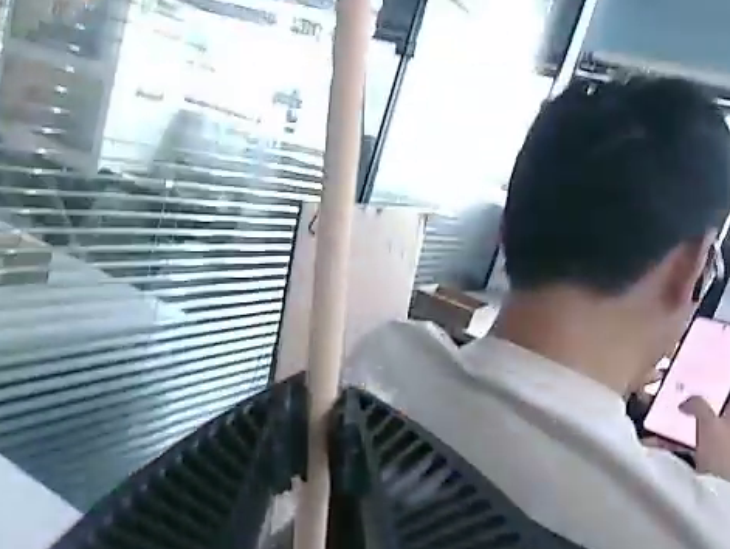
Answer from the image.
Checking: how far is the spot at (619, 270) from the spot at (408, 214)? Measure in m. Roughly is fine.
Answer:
approx. 0.80 m
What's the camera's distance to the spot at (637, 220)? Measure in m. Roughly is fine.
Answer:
approx. 0.53 m
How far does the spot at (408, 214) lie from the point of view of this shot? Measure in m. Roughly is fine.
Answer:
approx. 1.33 m
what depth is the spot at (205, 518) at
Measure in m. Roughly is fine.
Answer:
approx. 0.10 m
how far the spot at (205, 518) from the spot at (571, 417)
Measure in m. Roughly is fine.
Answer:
approx. 0.45 m
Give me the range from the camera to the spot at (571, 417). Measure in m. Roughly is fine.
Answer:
approx. 0.51 m
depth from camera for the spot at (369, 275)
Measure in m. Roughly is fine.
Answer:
approx. 1.22 m
